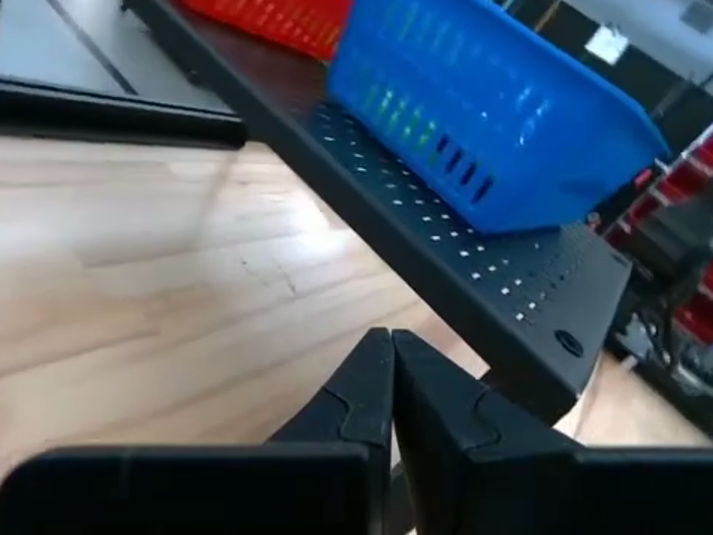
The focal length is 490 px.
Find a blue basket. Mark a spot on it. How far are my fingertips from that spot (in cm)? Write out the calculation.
Where the fingertips would meet: at (392, 355), depth ≈ 11.0 cm
Blue basket: at (525, 138), depth ≈ 14.4 cm
Ahead = object depth − fingertip depth = 14.4 − 11.0 = 3.4 cm
Right of the fingertips ≈ 4.3 cm
Down from the fingertips ≈ -5.8 cm
Distance = √(ahead² + right² + down²) = √(3.4² + 4.3² + (-5.8)²) = 8.0 cm
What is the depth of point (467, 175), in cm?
16.1
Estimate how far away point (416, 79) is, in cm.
16.4
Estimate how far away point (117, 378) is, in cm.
20.8
